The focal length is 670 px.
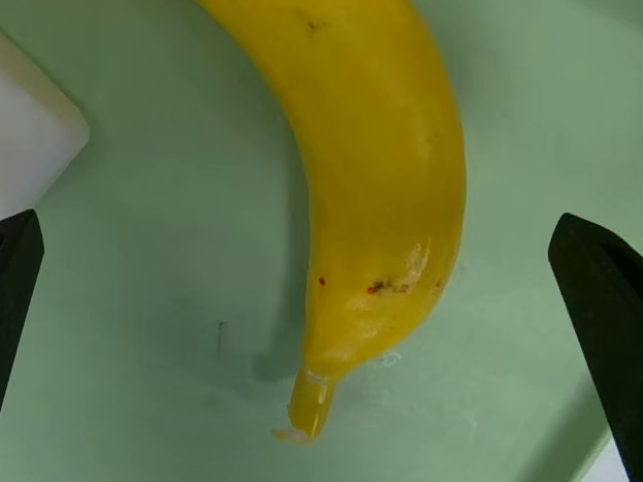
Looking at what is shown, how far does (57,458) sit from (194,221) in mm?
86

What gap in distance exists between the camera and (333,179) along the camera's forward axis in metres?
0.14

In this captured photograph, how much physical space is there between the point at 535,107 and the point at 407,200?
0.170ft

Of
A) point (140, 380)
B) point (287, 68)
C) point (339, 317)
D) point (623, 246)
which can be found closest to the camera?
point (623, 246)

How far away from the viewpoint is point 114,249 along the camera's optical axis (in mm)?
173

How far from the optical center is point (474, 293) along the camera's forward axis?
188mm

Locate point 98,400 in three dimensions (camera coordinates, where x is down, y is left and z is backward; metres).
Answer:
(0.046, 0.065, -0.186)

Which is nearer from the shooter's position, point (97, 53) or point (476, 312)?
point (97, 53)

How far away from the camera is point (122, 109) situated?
0.535 feet

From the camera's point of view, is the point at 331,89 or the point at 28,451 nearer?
the point at 331,89

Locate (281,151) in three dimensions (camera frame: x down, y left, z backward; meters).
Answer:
(-0.023, 0.011, -0.170)

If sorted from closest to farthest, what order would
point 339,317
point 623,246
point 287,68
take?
point 623,246 → point 287,68 → point 339,317

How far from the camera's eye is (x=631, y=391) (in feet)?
0.32

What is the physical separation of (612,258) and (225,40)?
0.10m

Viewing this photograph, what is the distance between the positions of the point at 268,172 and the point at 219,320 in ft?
0.14

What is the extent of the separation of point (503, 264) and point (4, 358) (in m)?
0.13

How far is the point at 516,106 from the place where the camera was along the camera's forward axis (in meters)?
0.17

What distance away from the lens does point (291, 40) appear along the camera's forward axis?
13.0 cm

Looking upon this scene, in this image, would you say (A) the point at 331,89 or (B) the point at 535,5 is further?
(B) the point at 535,5

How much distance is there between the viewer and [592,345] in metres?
0.11

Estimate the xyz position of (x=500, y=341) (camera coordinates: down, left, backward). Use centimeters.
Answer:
(2.8, -4.9, -19.3)

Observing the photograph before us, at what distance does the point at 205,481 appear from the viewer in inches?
7.79

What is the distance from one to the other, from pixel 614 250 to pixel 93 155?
0.392 ft
